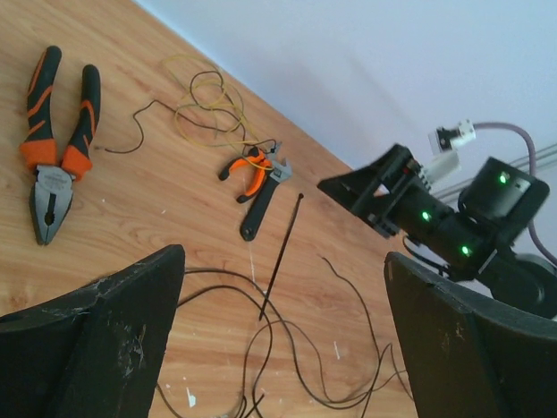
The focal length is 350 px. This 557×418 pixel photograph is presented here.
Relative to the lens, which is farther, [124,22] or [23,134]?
[124,22]

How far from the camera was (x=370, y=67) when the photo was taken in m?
0.60

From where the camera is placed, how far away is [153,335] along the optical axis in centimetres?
11.7

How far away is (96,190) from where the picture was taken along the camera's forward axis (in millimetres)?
338

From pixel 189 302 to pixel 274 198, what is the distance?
0.23 m

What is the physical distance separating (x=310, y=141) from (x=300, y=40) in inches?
7.93

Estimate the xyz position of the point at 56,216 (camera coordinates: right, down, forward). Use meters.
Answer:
(-0.183, 0.006, 0.289)

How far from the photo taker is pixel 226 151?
0.50 meters

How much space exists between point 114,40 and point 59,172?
215mm

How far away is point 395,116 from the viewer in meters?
0.70

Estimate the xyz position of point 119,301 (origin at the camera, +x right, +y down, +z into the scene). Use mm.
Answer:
(-43, 25, 94)

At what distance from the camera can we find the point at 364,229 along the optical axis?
73.5 cm

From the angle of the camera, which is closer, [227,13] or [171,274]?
[171,274]

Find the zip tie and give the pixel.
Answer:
(291, 226)

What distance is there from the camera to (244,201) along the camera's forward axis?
47.8 centimetres

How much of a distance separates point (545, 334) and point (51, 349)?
0.307 feet

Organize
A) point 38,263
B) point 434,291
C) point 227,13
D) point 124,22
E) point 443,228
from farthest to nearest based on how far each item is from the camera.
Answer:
point 227,13, point 124,22, point 443,228, point 38,263, point 434,291

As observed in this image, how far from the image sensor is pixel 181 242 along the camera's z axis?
387 mm
